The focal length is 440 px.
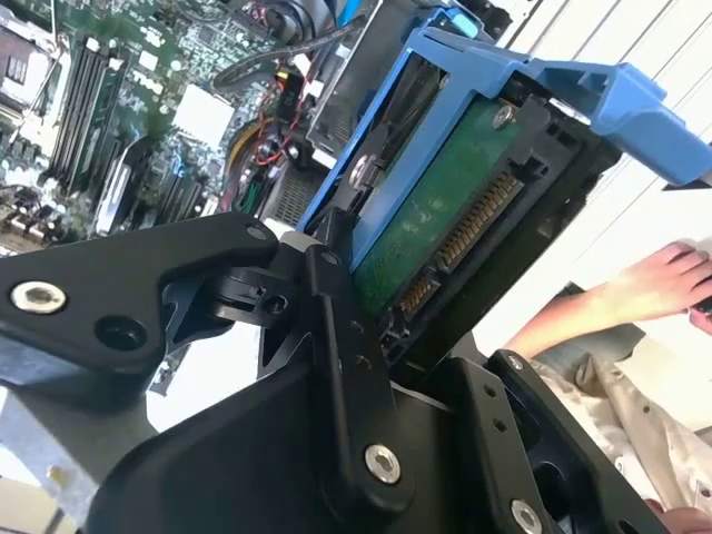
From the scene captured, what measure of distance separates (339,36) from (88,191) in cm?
31.1

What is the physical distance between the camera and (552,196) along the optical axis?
9.1 cm

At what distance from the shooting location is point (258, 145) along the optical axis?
37.2cm

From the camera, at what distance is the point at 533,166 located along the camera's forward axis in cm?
9.1

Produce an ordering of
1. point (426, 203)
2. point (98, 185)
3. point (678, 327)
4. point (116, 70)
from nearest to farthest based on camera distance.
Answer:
1. point (426, 203)
2. point (116, 70)
3. point (98, 185)
4. point (678, 327)

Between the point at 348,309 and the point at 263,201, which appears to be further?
the point at 263,201

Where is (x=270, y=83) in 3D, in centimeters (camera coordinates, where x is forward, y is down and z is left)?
(39.7, -16.4, 7.6)

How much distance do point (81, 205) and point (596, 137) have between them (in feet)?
1.611

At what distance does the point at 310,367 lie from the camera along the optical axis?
8.3 cm

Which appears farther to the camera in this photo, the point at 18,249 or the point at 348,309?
the point at 18,249

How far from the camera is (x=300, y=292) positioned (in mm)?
104

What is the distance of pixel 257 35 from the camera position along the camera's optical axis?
37.8 cm

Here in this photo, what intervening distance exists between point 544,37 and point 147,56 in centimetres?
35.6

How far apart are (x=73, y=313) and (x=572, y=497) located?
100mm

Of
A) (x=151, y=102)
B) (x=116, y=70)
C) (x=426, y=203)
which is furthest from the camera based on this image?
(x=151, y=102)

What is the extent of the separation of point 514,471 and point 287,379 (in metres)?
0.044

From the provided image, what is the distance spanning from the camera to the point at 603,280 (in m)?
0.637

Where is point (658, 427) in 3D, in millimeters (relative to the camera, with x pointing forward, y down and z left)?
(781, 292, -544)

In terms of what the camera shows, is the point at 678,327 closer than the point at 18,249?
No

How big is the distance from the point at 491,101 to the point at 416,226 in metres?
0.035

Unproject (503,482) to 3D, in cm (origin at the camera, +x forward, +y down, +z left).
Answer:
(7.5, 3.7, -2.6)

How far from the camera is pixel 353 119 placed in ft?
0.940

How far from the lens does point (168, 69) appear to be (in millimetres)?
393
